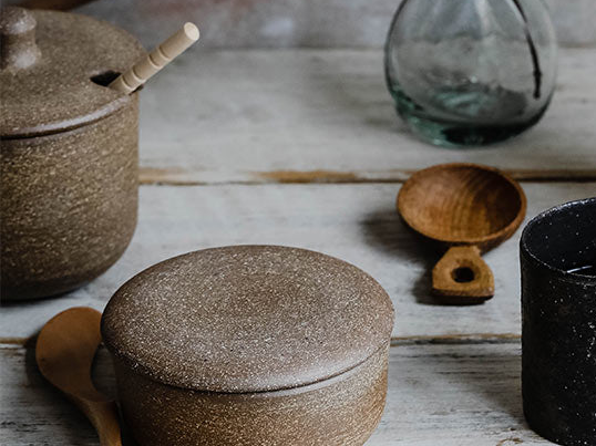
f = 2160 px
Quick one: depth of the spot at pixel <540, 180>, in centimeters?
119.1 centimeters
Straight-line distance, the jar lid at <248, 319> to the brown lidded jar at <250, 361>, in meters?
0.032 meters
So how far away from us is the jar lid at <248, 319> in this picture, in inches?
36.9 inches
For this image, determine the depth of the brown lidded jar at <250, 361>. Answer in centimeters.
90.8 centimeters
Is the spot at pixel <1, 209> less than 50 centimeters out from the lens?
no
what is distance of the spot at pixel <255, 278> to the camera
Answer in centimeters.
96.6 centimeters
